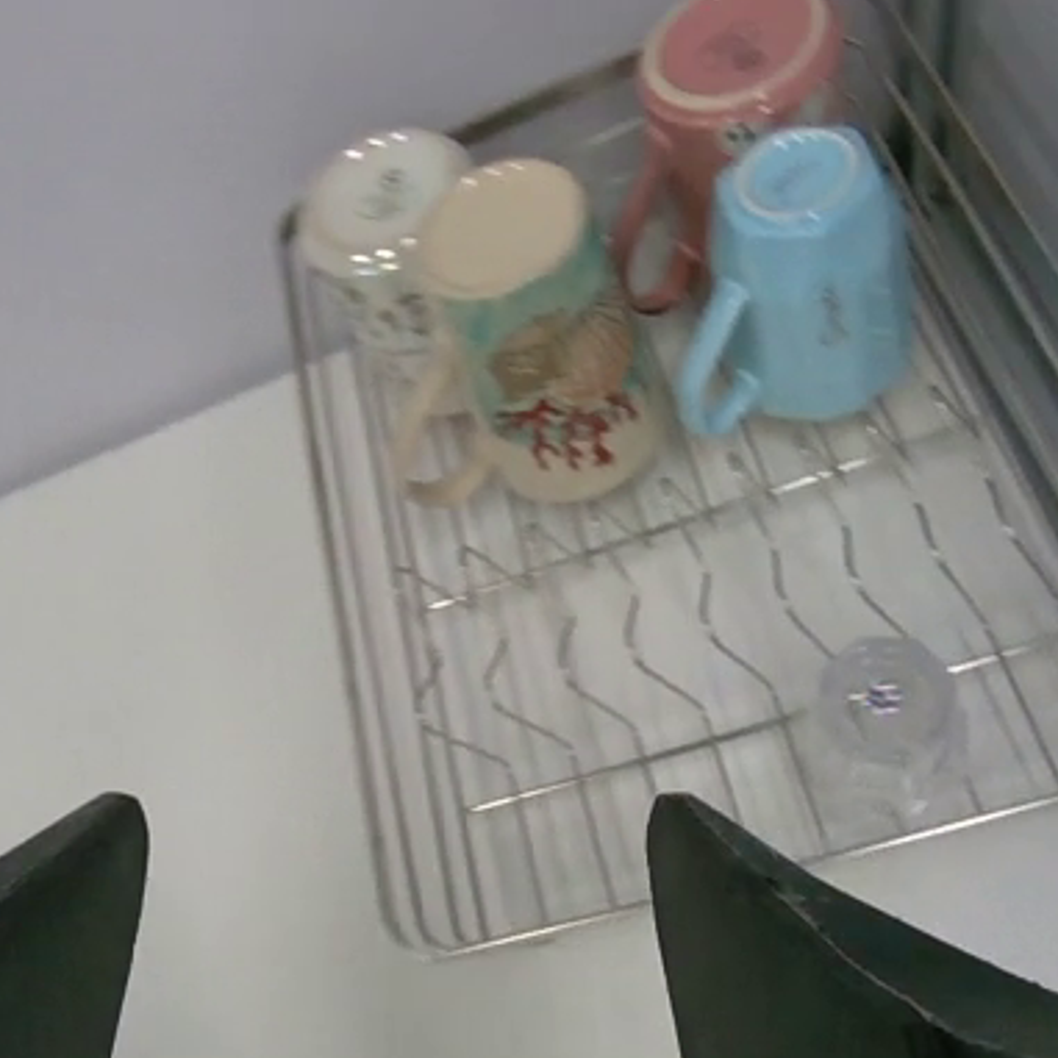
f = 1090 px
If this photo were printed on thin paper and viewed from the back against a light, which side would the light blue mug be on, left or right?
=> Left
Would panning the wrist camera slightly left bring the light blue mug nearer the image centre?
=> No
